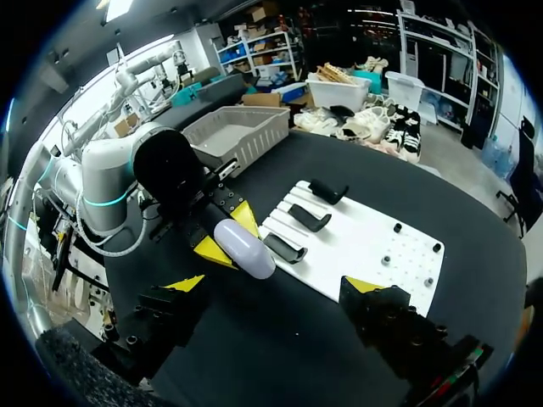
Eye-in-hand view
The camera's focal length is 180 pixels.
<question>Quick one: the spot at 373,181 nearer the lens than the case at 244,248? Yes or no?</question>
<answer>no</answer>
<question>Quick one: the spot at 257,60 nearer the lens than the spot at 158,219? Yes or no?</question>
<answer>no</answer>
<question>Quick one: the spot at 134,163 nearer the lens than the spot at 278,231? Yes or no?</question>
<answer>yes</answer>
